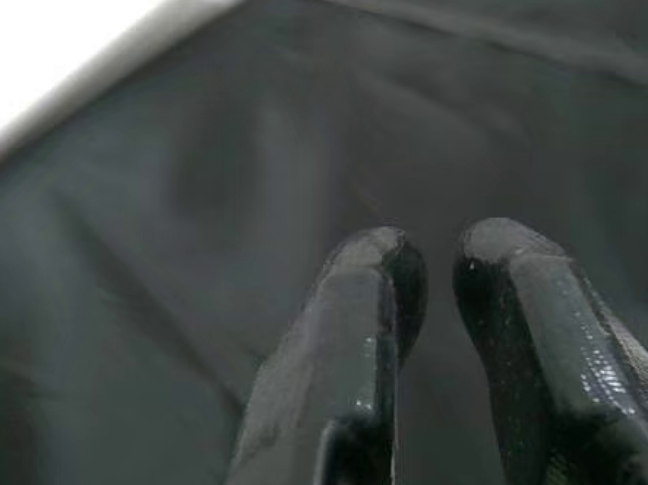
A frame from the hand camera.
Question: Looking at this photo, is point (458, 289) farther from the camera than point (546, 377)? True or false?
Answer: True

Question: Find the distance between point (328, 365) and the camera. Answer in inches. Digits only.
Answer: 2.4

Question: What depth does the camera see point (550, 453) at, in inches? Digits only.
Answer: 2.4

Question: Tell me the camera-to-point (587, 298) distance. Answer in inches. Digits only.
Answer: 2.6

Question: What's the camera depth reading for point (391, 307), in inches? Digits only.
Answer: 2.8

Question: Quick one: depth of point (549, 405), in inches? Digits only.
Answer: 2.3

